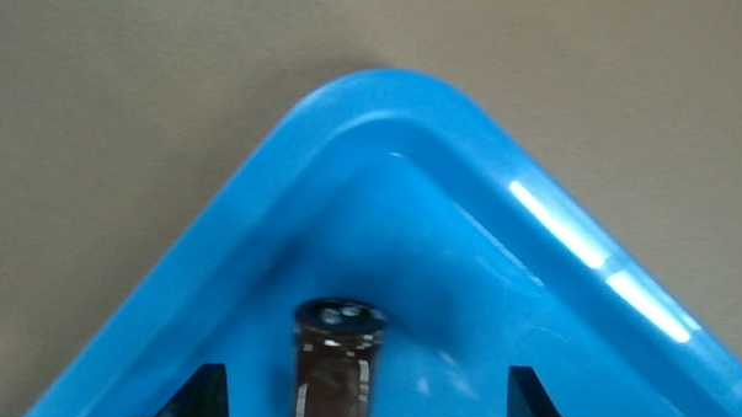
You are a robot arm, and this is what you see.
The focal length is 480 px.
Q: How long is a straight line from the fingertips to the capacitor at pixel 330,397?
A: Around 0.9 inches.
